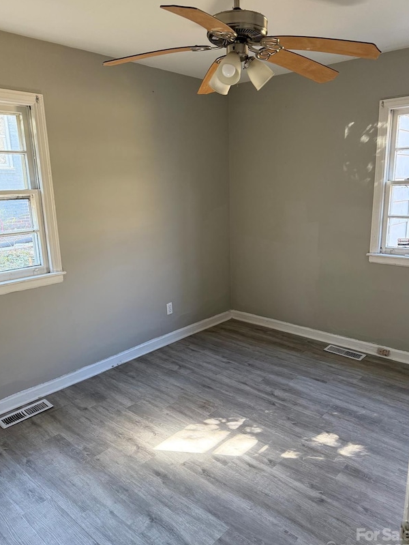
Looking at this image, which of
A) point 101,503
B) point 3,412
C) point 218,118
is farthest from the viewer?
point 218,118

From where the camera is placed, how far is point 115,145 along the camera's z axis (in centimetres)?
330

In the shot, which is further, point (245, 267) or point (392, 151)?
point (245, 267)

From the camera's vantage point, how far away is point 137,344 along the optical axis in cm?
371

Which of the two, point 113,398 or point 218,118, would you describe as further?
point 218,118

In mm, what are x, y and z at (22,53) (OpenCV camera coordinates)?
(-1223, -1473, 2680)

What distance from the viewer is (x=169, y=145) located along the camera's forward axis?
3735 mm

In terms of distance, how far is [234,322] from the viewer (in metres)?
4.54

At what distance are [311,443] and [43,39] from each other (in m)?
3.23

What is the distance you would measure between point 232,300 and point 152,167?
186cm

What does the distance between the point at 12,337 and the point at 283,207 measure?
8.93 feet

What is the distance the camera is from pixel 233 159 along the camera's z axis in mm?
4321

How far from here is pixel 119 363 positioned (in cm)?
354

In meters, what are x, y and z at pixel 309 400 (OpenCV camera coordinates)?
(0.78, 0.95, 2.90)

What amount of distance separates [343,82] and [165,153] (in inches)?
66.1

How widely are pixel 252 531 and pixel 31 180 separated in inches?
103

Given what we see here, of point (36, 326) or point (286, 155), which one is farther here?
point (286, 155)

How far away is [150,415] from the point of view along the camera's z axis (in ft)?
9.12

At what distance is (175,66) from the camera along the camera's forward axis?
3.45 m

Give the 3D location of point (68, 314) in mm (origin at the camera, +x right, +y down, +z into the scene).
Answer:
(-1090, 334, 3162)

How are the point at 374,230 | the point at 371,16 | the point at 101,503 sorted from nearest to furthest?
1. the point at 101,503
2. the point at 371,16
3. the point at 374,230

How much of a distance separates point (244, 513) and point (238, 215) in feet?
10.1

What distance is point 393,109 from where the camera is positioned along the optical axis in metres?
3.21
